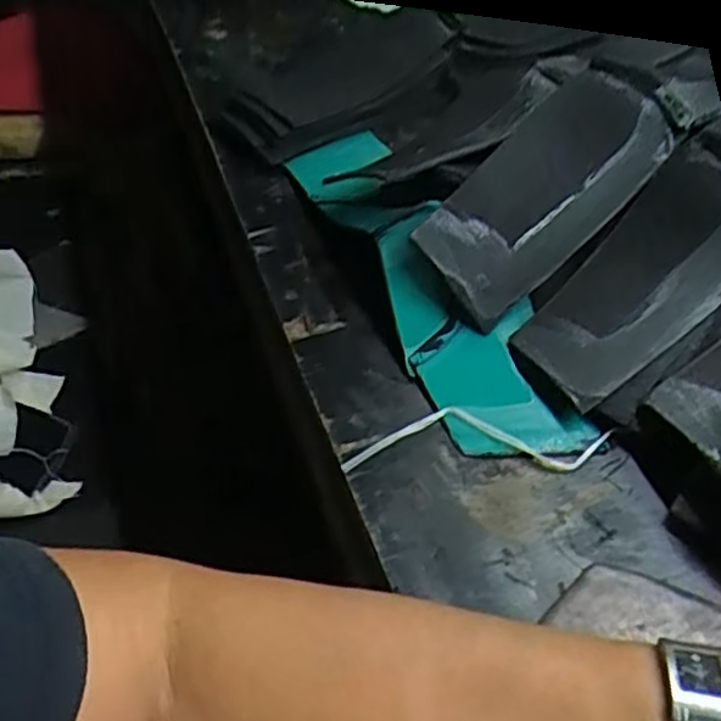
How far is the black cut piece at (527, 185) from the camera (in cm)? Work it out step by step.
Opposite edges: (450, 289), (650, 98)
Physical span: about 15.4 cm
Span in the image = sqrt((650 - 450)^2 + (289 - 98)^2) = 277 px
Focal length: about 760 px
Depth = focal length * physical span / span in the image = 760 * 15.4 / 277 = 42.3 cm
